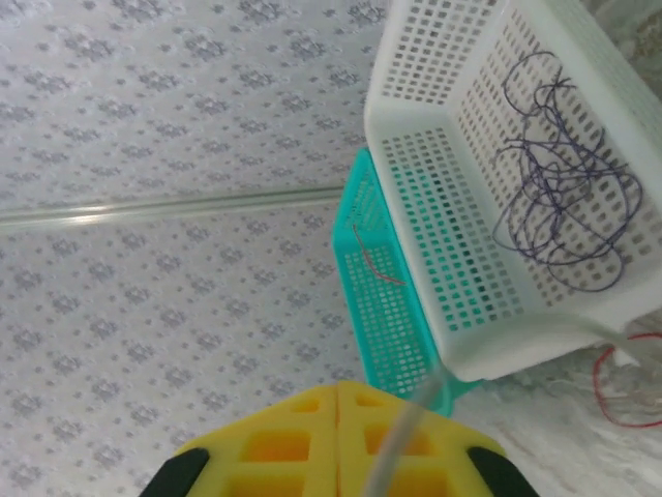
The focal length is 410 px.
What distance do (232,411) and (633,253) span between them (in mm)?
715

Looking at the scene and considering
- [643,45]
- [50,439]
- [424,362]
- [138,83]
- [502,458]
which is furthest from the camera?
[50,439]

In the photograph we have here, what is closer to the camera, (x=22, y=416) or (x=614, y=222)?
(x=614, y=222)

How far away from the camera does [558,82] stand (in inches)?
13.46

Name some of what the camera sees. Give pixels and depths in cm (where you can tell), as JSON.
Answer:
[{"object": "red cable", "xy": [370, 265]}, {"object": "dark purple cable", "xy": [564, 197]}, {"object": "teal basket", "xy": [347, 223], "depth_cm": 70.1}, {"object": "white basket", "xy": [434, 207], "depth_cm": 46.0}]

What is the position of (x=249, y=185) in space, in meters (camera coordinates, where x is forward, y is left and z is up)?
(0.882, 0.180, 0.138)

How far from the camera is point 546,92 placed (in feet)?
1.16

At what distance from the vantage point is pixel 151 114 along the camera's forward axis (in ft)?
1.95

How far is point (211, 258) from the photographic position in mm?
867

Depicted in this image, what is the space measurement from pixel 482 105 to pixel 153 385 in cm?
73.8

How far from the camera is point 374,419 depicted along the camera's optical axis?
0.07 metres

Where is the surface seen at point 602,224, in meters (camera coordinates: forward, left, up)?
(0.319, -0.215, 0.020)

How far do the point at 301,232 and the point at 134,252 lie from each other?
1.164 ft

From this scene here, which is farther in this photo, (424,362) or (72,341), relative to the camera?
(72,341)

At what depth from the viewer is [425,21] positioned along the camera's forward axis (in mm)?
403

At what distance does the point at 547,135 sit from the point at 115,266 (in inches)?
31.47

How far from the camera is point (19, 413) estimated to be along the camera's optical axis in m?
0.71

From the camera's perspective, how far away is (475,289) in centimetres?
41.4
